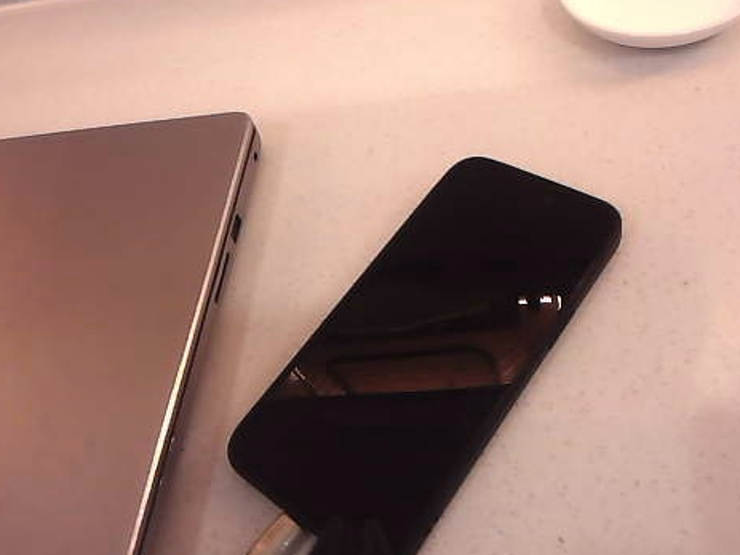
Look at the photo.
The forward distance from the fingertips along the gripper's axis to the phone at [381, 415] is 12.9 centimetres.
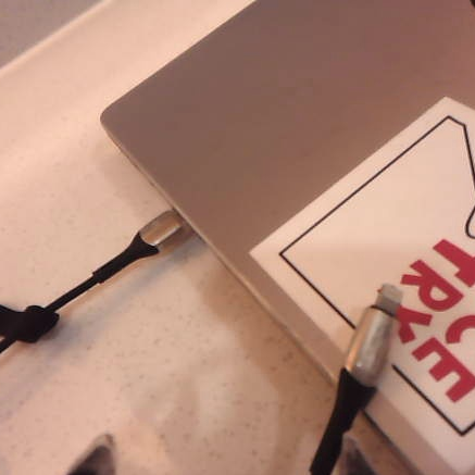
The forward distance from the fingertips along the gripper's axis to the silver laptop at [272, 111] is 14.5 centimetres.
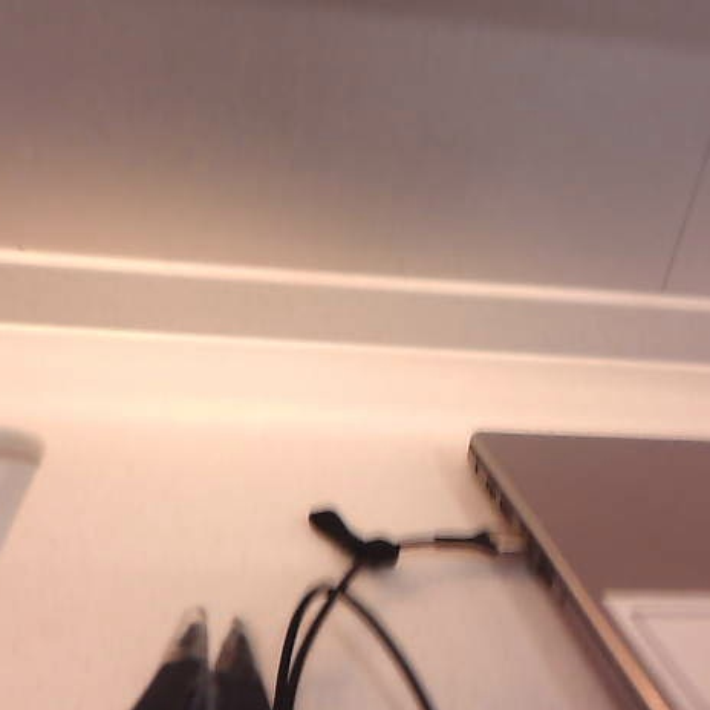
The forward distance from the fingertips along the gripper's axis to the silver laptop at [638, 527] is 17.6 centimetres.
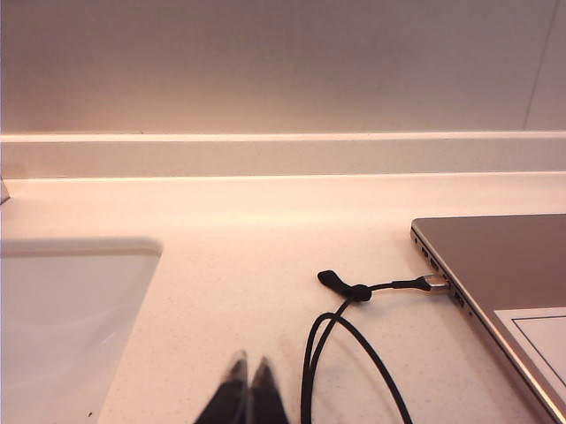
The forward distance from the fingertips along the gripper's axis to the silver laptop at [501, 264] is 18.6 centimetres.
